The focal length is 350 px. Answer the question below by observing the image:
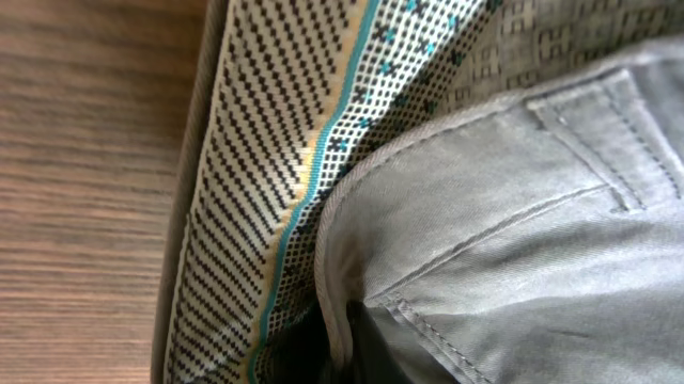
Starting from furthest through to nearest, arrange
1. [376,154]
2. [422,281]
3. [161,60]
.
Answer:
[422,281] → [376,154] → [161,60]

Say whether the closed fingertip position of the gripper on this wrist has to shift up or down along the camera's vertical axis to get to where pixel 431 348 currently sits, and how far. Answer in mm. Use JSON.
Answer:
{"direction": "down", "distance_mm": 21}

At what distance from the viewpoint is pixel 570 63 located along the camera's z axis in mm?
79

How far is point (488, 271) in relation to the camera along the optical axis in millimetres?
110

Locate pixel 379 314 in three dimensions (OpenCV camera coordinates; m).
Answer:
(0.011, 0.038, 0.108)

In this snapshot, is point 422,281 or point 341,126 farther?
point 422,281

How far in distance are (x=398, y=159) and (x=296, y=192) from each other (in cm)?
2.6

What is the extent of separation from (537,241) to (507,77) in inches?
2.21

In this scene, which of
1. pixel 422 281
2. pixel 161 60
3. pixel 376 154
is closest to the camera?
pixel 161 60

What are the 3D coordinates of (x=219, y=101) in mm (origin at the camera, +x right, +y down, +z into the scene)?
(-24, -18, 68)

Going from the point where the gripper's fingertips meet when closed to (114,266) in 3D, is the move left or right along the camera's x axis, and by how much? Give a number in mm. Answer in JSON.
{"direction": "left", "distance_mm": 58}

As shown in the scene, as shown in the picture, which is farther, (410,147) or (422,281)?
(422,281)

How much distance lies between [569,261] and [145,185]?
0.125 m

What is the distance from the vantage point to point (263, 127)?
72 millimetres

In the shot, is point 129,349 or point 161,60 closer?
point 161,60

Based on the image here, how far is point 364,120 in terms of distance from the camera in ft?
0.260

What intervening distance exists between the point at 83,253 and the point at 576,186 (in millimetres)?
133

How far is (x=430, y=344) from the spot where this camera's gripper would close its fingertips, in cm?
4.4

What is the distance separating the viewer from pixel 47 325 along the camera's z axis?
0.331 feet

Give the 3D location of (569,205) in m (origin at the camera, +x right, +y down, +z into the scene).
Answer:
(0.067, 0.004, 0.103)

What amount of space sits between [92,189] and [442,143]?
81 millimetres

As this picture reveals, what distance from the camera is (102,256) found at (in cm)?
8.7

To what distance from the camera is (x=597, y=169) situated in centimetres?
9.5

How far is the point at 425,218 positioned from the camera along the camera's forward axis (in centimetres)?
9.8

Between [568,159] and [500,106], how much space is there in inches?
1.09

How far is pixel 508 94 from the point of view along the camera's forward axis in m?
0.081

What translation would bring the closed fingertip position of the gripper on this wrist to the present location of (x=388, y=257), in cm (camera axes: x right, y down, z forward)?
(1.4, -1.5, 0.4)
